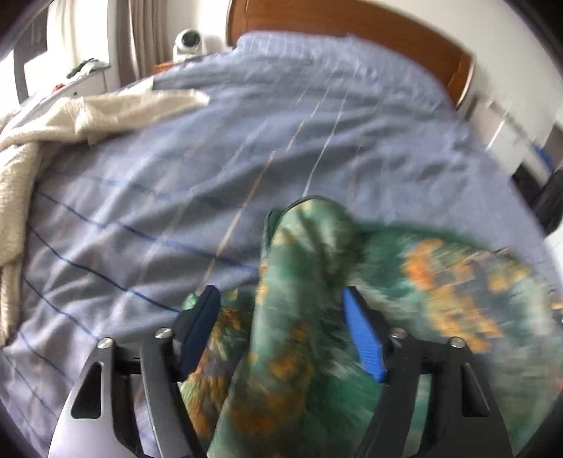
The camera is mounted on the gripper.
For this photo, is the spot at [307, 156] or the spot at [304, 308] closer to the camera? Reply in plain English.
Checking the spot at [307, 156] against the spot at [304, 308], the one with less depth is the spot at [304, 308].
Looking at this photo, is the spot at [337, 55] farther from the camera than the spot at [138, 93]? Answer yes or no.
Yes.
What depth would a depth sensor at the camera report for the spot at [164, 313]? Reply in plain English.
The spot at [164, 313] appears at a camera distance of 0.120 meters.
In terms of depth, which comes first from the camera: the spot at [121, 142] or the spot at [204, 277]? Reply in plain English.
In the comparison between the spot at [121, 142] and the spot at [204, 277], the closer to the camera is the spot at [204, 277].
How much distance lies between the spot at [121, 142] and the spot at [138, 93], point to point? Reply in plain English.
A string stretched from the spot at [121, 142] to the spot at [138, 93] would measure 0.118 meters.
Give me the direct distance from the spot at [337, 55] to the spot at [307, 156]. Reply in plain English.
Between the spot at [337, 55] and the spot at [307, 156], the distance is 1.102 meters.
